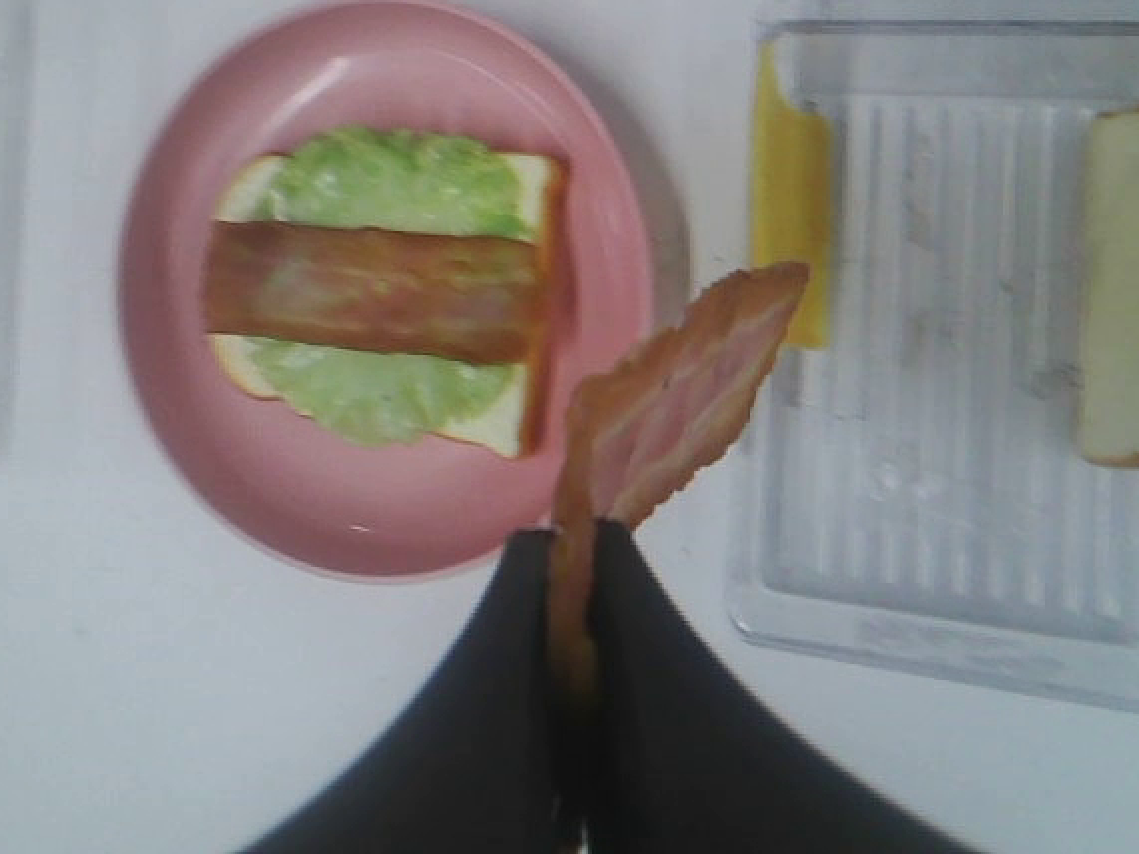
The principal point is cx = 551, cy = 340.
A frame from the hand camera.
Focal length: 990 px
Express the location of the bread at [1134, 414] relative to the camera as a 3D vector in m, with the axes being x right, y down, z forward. 0.170, 0.022, 0.293
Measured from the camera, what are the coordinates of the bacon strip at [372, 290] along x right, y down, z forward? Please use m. -0.062, -0.017, 0.346
